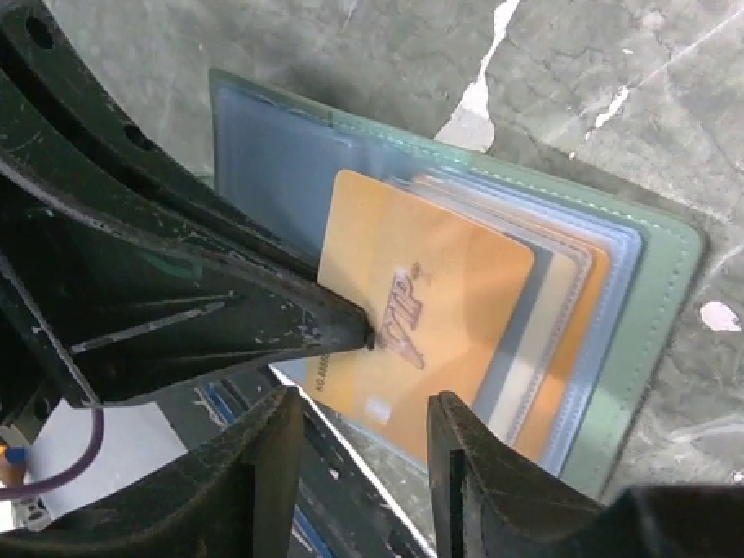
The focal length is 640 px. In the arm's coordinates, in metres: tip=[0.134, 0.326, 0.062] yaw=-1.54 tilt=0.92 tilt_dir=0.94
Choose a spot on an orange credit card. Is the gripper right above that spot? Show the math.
Orange credit card: at (426, 302)
Spot straight below the gripper: (481, 348)
Error right in the picture ≈ -0.015 m
Error up in the picture ≈ 0.010 m
Picture right, in the arm's axes = (cos(yaw), sin(yaw)) = (cos(-1.54), sin(-1.54)) = (0.031, -1.000)
Picture up, in the arm's axes = (-sin(yaw), cos(yaw)) = (1.000, 0.031)
Move = error right · picture right + error up · picture up = -0.015 · (0.031, -1.000) + 0.010 · (1.000, 0.031) = (0.010, 0.015) m
Goal = tip + move = (0.134, 0.326) + (0.010, 0.015) = (0.144, 0.341) m
Length of the move = √(0.010² + 0.015²) = 0.018 m
Lined up (within 0.02 m)? 0.018 < 0.02, so yes
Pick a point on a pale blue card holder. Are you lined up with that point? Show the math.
Pale blue card holder: at (271, 180)
Spot straight below the gripper: (481, 348)
Error right in the picture ≈ -0.069 m
Error up in the picture ≈ 0.039 m
Picture right, in the arm's axes = (cos(yaw), sin(yaw)) = (cos(-1.54), sin(-1.54)) = (0.031, -1.000)
Picture up, in the arm's axes = (-sin(yaw), cos(yaw)) = (1.000, 0.031)
Move = error right · picture right + error up · picture up = -0.069 · (0.031, -1.000) + 0.039 · (1.000, 0.031) = (0.037, 0.070) m
Goal = tip + move = (0.134, 0.326) + (0.037, 0.070) = (0.171, 0.396) m
Length of the move = √(0.037² + 0.070²) = 0.079 m
Lined up (within 0.02 m)? 0.079 ≥ 0.02, so no
